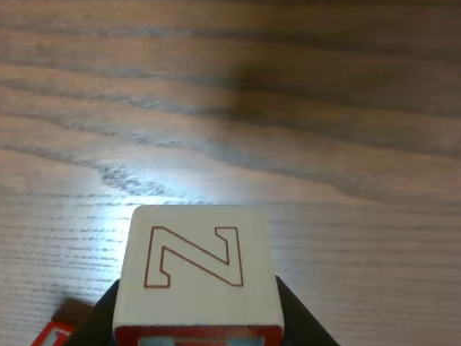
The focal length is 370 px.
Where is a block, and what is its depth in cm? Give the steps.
Position in the image: (199, 316)
Endpoints: (119, 291), (277, 291)
Size in pixels = 277 - 119 = 158 px
Actual size ≈ 3.0 cm
Distance = focal length × actual size / size in pixels = 370 × 3.0 / 158 = 7.0 cm
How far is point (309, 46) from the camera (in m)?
0.13
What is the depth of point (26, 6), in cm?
13.5
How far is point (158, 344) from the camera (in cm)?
6.7
